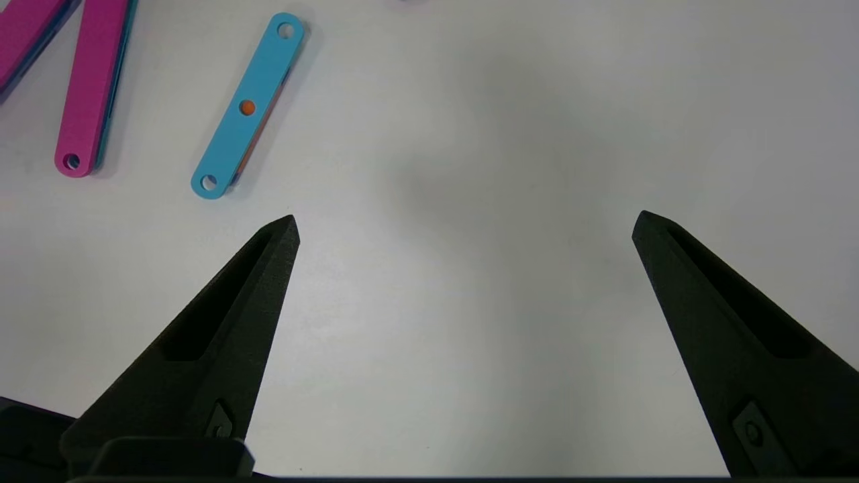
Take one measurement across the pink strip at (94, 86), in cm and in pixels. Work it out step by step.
Physical size ≈ 2.2 cm
Opposite edges: (69, 82), (110, 90)
Size in the image = √((110 − 69)² + (90 − 82)²) = 42 px
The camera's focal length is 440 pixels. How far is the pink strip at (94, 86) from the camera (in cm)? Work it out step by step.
Depth = focal length × physical size / size in the image = 440 × 2.2 / 42 = 23.0 cm
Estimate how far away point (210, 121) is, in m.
0.268
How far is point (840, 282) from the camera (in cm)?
31.0
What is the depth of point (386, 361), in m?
0.291
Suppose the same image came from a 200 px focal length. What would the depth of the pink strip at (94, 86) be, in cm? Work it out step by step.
Depth = focal length × physical size / size in the image = 200 × 2.2 / 42 = 10.5 cm
